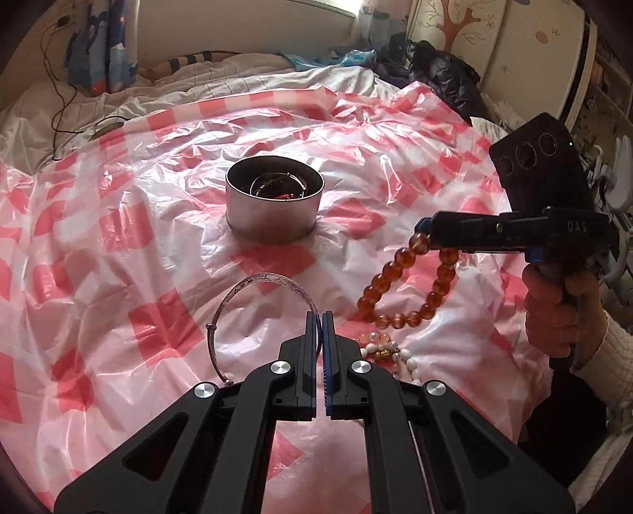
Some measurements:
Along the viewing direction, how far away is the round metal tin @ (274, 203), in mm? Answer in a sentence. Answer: The camera is separated from the round metal tin @ (274, 203) by 198 millimetres.
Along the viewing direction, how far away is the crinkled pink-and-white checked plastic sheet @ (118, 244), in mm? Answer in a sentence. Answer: The camera is separated from the crinkled pink-and-white checked plastic sheet @ (118, 244) by 168 millimetres.
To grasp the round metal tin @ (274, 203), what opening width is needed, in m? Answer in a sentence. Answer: Measured across, the round metal tin @ (274, 203) comes to 0.088 metres.
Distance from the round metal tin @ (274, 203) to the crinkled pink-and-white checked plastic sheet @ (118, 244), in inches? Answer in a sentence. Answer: The direct distance between the crinkled pink-and-white checked plastic sheet @ (118, 244) and the round metal tin @ (274, 203) works out to 5.9 inches.
